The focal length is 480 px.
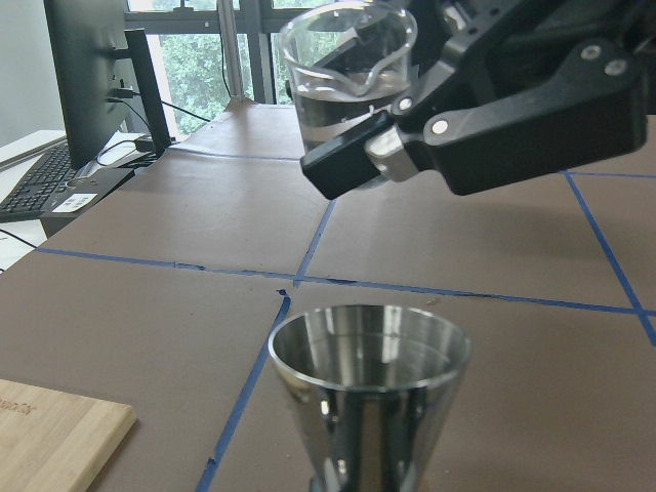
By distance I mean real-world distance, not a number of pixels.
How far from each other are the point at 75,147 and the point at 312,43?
0.788 metres

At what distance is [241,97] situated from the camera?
51.00 inches

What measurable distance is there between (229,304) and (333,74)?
1.394ft

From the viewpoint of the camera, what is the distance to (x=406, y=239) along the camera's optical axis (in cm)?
68.9

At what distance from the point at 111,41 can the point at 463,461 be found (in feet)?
3.395

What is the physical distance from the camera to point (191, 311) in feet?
1.848

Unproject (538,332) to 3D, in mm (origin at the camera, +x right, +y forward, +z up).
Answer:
(227, 514, -91)

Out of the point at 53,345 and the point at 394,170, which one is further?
the point at 53,345

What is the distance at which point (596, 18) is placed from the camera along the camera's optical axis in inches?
5.57

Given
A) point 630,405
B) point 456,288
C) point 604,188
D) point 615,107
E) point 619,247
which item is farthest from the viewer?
point 604,188

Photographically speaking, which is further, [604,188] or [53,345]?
[604,188]

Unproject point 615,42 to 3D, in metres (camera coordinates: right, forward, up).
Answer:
(0.083, 0.138, 0.060)

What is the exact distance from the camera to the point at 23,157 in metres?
1.299

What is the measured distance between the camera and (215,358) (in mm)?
496

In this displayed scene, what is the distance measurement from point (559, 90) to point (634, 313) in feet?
1.632

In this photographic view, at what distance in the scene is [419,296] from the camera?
575mm

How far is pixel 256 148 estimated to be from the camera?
103.7 centimetres

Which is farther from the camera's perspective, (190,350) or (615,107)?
(190,350)

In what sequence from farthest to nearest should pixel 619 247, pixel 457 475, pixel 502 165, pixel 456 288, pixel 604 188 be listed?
pixel 604 188 > pixel 619 247 > pixel 456 288 > pixel 457 475 > pixel 502 165

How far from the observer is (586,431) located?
408 millimetres

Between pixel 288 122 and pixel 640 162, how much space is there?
0.765 m

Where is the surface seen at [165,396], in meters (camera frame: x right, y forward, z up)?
(-0.156, 0.455, -0.141)

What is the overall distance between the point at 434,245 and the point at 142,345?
39.9 centimetres
